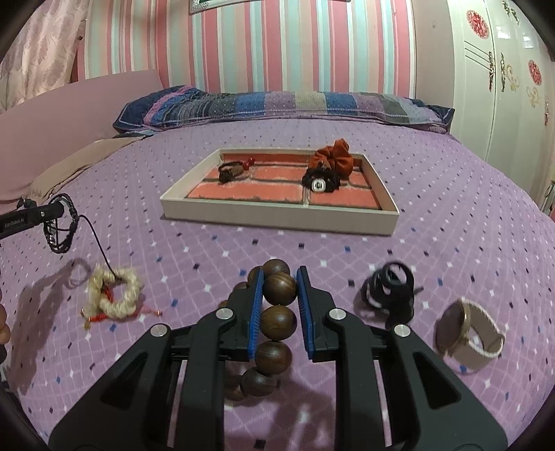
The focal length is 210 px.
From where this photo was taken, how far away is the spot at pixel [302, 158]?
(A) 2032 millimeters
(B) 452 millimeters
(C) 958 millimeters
B
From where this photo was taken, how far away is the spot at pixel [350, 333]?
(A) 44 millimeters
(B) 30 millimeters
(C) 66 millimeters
C
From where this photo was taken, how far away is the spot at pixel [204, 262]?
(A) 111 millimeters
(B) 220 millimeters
B
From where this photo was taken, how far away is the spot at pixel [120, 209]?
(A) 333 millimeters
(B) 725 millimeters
A
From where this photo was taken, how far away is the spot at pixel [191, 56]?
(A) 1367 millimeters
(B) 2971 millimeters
A
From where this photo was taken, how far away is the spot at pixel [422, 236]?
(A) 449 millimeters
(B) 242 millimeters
B
